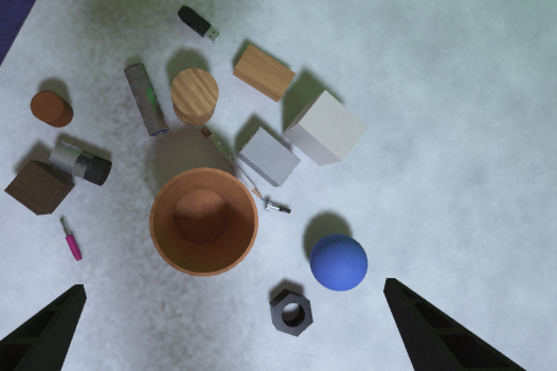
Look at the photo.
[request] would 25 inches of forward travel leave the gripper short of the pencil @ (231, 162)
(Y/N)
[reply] N
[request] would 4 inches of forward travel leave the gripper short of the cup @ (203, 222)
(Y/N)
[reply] Y
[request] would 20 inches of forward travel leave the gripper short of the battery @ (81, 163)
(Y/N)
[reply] N
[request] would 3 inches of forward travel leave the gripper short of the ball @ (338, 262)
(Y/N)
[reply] Y
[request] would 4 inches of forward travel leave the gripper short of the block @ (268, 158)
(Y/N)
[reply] Y
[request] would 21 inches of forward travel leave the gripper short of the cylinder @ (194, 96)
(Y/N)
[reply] N
